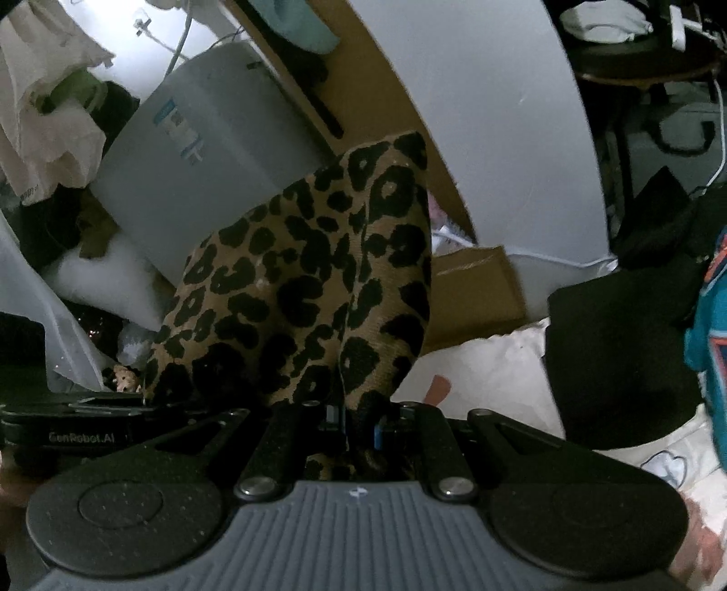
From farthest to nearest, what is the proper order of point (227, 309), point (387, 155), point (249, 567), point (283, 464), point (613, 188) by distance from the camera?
1. point (613, 188)
2. point (227, 309)
3. point (387, 155)
4. point (283, 464)
5. point (249, 567)

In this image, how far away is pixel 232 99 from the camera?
56.4 centimetres

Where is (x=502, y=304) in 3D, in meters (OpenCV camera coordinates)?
(0.261, -0.011, 0.590)

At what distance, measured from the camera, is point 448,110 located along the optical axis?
39.4cm

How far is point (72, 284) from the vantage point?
2.448 ft

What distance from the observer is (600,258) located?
1.639 feet

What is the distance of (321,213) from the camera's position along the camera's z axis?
15.8 centimetres

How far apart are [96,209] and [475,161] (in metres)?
0.894

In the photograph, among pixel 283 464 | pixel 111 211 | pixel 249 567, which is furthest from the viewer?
pixel 111 211

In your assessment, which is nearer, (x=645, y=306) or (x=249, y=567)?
(x=249, y=567)

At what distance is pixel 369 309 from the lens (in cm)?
11.3

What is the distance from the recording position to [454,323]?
647 millimetres

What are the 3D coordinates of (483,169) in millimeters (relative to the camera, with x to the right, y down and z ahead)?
(181, -205, 449)

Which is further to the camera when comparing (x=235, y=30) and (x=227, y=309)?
(x=235, y=30)

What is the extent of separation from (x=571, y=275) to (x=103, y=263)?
1115 millimetres

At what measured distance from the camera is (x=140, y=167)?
0.581 m

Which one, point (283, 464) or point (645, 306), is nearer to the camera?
point (283, 464)

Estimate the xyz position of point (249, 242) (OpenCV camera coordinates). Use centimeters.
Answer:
(-5.5, -3.4, 16.4)

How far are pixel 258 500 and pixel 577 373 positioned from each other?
531 mm

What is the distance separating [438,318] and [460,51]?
46.6 cm

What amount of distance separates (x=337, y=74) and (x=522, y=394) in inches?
28.81

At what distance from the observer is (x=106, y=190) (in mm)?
627

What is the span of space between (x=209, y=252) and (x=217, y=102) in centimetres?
54.5
